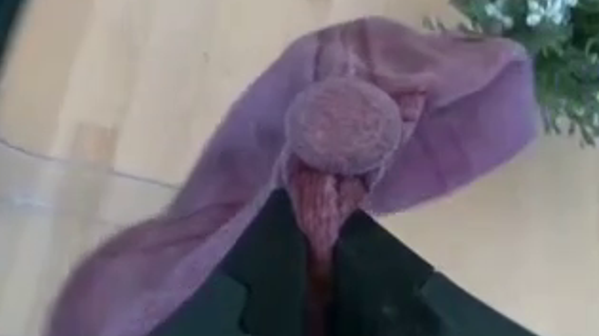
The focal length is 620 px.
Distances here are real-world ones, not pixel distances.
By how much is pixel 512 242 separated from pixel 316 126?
42.1cm

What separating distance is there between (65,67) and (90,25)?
0.041 meters

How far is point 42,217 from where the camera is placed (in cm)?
41.1

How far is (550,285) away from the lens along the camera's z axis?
0.480m

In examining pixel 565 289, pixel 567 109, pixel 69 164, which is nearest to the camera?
pixel 567 109

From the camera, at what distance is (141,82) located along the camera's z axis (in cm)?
45.9

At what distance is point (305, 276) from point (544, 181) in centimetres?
47.3

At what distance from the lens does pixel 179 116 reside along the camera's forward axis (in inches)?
17.97

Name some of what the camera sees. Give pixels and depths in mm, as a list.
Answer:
- pom-pom (347, 130): 100 mm

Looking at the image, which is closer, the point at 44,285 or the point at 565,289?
the point at 44,285

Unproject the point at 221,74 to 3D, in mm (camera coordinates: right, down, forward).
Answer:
(-62, -73, 475)

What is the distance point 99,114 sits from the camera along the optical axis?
0.443 meters

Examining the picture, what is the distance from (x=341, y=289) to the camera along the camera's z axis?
84 millimetres

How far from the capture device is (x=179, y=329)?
61 mm

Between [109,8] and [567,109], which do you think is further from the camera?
[109,8]

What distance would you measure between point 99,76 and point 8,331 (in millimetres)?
189

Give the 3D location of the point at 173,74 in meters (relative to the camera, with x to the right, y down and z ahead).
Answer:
(-0.097, -0.072, 0.466)

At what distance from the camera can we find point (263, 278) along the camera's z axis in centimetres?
7.3
